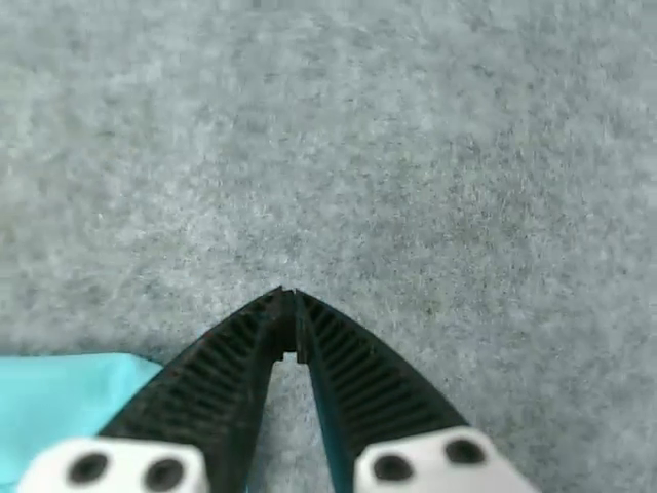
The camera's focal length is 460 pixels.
how far apart point (104,397) and point (198,49)
Report lengths in inches. A rough figure will do. Use a full sentence. The distance of point (104,397) from point (198,49) is about 5 inches.
Of point (68,468) and point (104,397), which one is farther from the camera? Use a full sentence. Depth comparison of point (104,397) and point (68,468): the farther is point (104,397).
Distance from camera to point (382,218): does it exceed 4.1 inches? Yes
i need the depth for point (77,128)
Report lengths in inches. A rough figure will do. Use a full sentence. From the viewpoint of this photo, point (77,128) is 7 inches away.
Depth of point (84,149) from the viewer? Report lengths in inches. A rough figure will do. Use a full sentence. Point (84,149) has a depth from the camera of 7 inches.
How far does point (350,16) lie from the point of view of this shot? Report lengths in inches. A rough figure will do. Use a full sentence. The camera is separated from point (350,16) by 7 inches.
In this picture, how far from the camera is point (198,49)? Report lengths in inches. A rough figure will do. Use a full sentence. The camera sees point (198,49) at a depth of 7 inches.
